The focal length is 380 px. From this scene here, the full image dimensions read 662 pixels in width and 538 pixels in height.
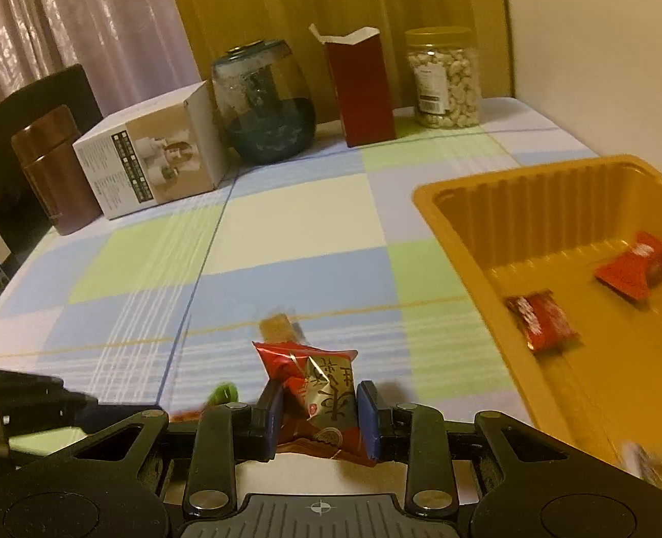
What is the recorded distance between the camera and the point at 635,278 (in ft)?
0.652

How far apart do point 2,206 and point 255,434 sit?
1.076m

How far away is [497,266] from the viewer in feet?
0.863

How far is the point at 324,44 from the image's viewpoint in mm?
405

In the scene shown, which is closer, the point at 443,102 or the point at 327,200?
the point at 327,200

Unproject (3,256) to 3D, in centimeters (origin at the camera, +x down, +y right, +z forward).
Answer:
(-5.6, -87.9, 75.3)

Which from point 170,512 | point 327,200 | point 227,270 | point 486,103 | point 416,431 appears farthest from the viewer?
point 486,103

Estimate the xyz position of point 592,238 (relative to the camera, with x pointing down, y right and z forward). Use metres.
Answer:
(-0.029, 0.212, 0.258)

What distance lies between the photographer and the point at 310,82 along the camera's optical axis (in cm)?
54.5

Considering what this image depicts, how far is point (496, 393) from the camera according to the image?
19.2 cm

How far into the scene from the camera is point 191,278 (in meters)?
0.345

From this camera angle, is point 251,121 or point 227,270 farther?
point 251,121

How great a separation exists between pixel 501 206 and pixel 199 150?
1.216 feet

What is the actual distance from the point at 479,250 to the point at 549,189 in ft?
0.237

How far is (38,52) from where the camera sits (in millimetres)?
1034

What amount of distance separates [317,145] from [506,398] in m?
0.432

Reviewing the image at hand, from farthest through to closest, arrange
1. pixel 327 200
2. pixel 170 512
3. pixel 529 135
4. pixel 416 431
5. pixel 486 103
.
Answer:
pixel 486 103 > pixel 529 135 > pixel 327 200 > pixel 416 431 > pixel 170 512

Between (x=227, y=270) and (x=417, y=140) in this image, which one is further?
(x=417, y=140)

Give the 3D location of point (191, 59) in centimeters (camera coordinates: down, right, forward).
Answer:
(-80.6, -51.8, 122.8)

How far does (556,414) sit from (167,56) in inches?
62.11

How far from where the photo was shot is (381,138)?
48.4 cm

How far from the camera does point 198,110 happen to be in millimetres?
451

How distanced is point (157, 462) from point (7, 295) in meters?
0.570
